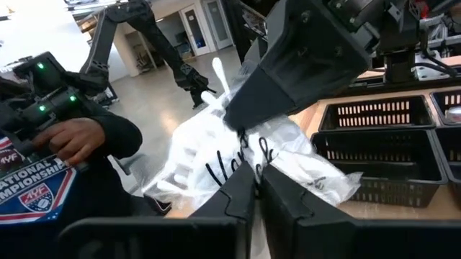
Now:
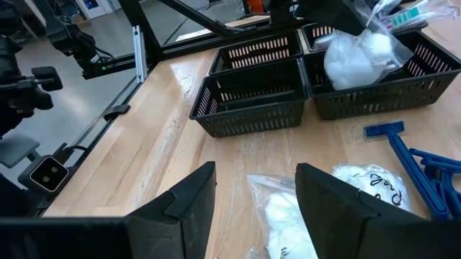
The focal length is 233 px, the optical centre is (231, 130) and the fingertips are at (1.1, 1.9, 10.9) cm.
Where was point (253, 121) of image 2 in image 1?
[366, 190]
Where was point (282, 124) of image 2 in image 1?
[404, 201]
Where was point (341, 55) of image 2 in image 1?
out of view
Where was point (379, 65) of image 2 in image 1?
out of view
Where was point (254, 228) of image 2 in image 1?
out of view
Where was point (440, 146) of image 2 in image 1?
out of view
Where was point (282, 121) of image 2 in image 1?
[404, 199]
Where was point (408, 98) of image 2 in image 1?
out of view
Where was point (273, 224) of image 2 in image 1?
out of view
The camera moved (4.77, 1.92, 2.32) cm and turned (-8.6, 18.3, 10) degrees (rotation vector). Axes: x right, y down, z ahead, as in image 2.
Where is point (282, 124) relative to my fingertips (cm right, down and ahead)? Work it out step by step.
Match in image 1: (404, 201)
Lens distortion: small
With the camera's turn undone = (404, 201) rotated by (8.6, -18.3, -10) degrees = (311, 137)
Parallax in x = 311 - 282 = 29 px
Pixels from centre = 311 - 231 = 80 px
Depth = (focal length * move right - pixels from centre * move ahead) / parallax = (233 * 4.77 - 80 * 2.32) / 29 = (1111.41 - 185.6) / 29 = 925.81 / 29 = 31.9 cm
Right of the camera = (x - centre x) * depth / focal length = (282 - 231) * 31.9 / 233 = 7.0 cm
Down from the camera = (y - centre y) * depth / focal length = (124 - 130) * 31.9 / 233 = -0.8 cm
Offset = (right, down, depth) - fingertips = (7.0, -0.8, 31.9) - (1.1, 1.9, 10.9) = (5.9, -2.7, 21.0) cm
Between the fingers? no
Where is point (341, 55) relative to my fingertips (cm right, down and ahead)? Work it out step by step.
Match in image 1: out of view, so can't triangulate
Depth by eye: about 26.7 cm
Right of the camera = (x - centre x) * depth / focal length = (341 - 231) * 26.7 / 233 = 12.6 cm
Down from the camera = (y - centre y) * depth / focal length = (55 - 130) * 26.7 / 233 = -8.6 cm
Offset = (right, down, depth) - fingertips = (12.6, -8.6, 26.7) - (1.1, 1.9, 10.9) = (11.5, -10.5, 15.8) cm
Between the fingers? no
